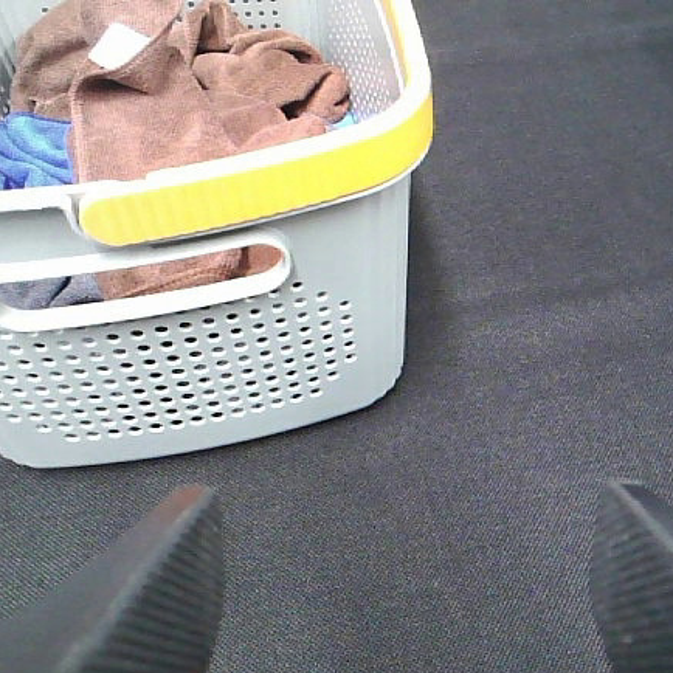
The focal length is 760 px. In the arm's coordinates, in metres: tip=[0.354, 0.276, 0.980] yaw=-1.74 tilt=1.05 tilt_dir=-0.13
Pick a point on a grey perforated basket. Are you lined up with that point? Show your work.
Grey perforated basket: at (193, 380)
Where the gripper would land if lowered straight down: below the image
Error right in the image ≈ -0.110 m
Error up in the image ≈ 0.165 m
Image right, in the arm's axes = (cos(yaw), sin(yaw)) = (cos(-1.74), sin(-1.74)) = (-0.168, -0.986)
Image up, in the arm's axes = (-sin(yaw), cos(yaw)) = (0.986, -0.168)
Move = error right × image right + error up × image up = -0.110 × (-0.168, -0.986) + 0.165 × (0.986, -0.168) = (0.181, 0.081) m
New position = tip + move = (0.354, 0.276) + (0.181, 0.081) = (0.535, 0.357) m
Length of the move = √(0.181² + 0.081²) = 0.198 m
Lined up (within 0.02 m)? 0.198 ≥ 0.02, so no
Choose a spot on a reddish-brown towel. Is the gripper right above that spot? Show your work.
Reddish-brown towel: at (127, 117)
Where the gripper would land if lowered straight down: below the image
Error right in the image ≈ -0.168 m
Error up in the image ≈ 0.329 m
Image right, in the arm's axes = (cos(yaw), sin(yaw)) = (cos(-1.74), sin(-1.74)) = (-0.168, -0.986)
Image up, in the arm's axes = (-sin(yaw), cos(yaw)) = (0.986, -0.168)
Move = error right × image right + error up × image up = -0.168 × (-0.168, -0.986) + 0.329 × (0.986, -0.168) = (0.353, 0.110) m
New position = tip + move = (0.354, 0.276) + (0.353, 0.110) = (0.707, 0.386) m
Length of the move = √(0.353² + 0.110²) = 0.370 m
Lined up (within 0.02 m)? 0.370 ≥ 0.02, so no
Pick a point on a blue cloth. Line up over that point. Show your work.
Blue cloth: at (22, 152)
Where the gripper would land if lowered straight down: below the image
Error right in the image ≈ -0.239 m
Error up in the image ≈ 0.328 m
Image right, in the arm's axes = (cos(yaw), sin(yaw)) = (cos(-1.74), sin(-1.74)) = (-0.168, -0.986)
Image up, in the arm's axes = (-sin(yaw), cos(yaw)) = (0.986, -0.168)
Move = error right × image right + error up × image up = -0.239 × (-0.168, -0.986) + 0.328 × (0.986, -0.168) = (0.364, 0.181) m
New position = tip + move = (0.354, 0.276) + (0.364, 0.181) = (0.718, 0.457) m
Length of the move = √(0.364² + 0.181²) = 0.407 m
Lined up to begin with (within 0.02 m)? 0.407 ≥ 0.02, so no
